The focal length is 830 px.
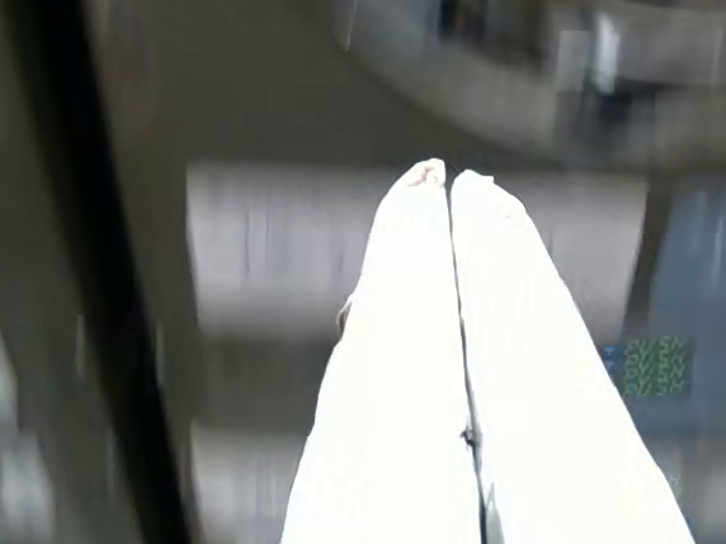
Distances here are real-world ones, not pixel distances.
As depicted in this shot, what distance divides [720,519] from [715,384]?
185mm

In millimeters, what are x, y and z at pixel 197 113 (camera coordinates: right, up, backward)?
(-95, 92, -478)

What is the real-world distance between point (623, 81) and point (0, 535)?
64.3 cm

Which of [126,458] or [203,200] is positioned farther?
[126,458]

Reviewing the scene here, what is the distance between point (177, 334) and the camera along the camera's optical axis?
594 millimetres

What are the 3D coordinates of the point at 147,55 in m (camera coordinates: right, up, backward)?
(-0.119, 0.120, -0.458)

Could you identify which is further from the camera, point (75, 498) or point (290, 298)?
point (75, 498)

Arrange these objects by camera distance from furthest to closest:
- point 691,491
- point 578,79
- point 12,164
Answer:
1. point 691,491
2. point 12,164
3. point 578,79

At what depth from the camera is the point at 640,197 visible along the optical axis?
509 millimetres

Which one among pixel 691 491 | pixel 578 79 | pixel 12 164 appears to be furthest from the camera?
pixel 691 491

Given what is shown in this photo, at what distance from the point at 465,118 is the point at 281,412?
0.279 meters

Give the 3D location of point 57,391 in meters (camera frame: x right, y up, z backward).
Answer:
(-0.234, -0.091, -0.643)

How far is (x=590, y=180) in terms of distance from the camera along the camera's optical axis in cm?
50.1

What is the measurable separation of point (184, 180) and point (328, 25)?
0.133m

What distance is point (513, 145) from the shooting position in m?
0.487

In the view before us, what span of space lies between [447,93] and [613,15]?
0.321 ft

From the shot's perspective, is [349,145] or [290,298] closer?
[349,145]

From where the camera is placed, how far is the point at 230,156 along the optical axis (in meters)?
0.495

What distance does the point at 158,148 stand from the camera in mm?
495

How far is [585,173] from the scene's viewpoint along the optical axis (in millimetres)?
498

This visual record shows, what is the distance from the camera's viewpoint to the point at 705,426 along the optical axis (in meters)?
0.643

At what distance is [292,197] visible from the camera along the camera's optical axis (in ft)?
1.676

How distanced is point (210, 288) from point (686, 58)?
0.326m
